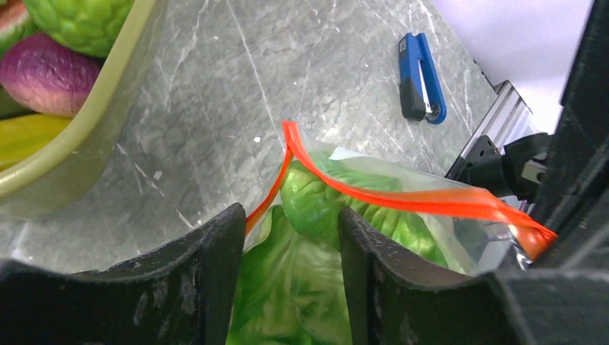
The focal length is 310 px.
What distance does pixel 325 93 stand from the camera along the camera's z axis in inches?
16.47

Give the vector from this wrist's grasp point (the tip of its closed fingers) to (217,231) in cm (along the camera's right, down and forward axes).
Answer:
(-2.3, 0.2, -4.3)

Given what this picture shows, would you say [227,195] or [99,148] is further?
[227,195]

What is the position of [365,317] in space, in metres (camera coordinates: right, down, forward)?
(0.018, 0.040, 0.087)

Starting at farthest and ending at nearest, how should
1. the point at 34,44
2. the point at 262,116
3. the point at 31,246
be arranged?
1. the point at 262,116
2. the point at 31,246
3. the point at 34,44

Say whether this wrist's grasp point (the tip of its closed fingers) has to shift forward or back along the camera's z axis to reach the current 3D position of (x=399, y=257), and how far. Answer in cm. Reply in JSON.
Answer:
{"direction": "back", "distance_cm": 6.4}

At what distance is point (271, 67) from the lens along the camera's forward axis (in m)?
0.39

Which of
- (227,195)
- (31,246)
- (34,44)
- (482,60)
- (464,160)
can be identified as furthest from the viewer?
(482,60)

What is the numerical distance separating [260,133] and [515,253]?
0.29 metres

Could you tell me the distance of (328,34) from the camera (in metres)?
0.45

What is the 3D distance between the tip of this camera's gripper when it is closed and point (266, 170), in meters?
0.21

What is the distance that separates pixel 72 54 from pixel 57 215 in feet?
0.44

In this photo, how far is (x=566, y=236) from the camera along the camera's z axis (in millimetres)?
97

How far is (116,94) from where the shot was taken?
0.503 feet

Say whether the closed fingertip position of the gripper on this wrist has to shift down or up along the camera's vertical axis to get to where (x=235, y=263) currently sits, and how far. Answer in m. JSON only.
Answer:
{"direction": "down", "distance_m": 0.020}

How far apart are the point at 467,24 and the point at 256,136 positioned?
1.783 feet

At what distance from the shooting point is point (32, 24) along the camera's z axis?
0.721ft

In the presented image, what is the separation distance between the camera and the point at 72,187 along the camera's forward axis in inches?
8.35

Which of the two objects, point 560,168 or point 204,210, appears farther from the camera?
point 204,210

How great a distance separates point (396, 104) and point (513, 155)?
0.17 metres

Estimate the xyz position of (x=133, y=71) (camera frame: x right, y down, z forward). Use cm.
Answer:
(-10.0, -6.1, 18.1)

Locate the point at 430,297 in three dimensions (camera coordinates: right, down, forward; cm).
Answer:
(1.9, 1.8, 4.5)

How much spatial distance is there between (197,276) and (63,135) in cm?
9.5

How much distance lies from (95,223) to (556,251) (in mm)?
313

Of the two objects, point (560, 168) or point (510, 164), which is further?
point (510, 164)

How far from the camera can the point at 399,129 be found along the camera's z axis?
467 mm

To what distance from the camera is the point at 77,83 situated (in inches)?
8.20
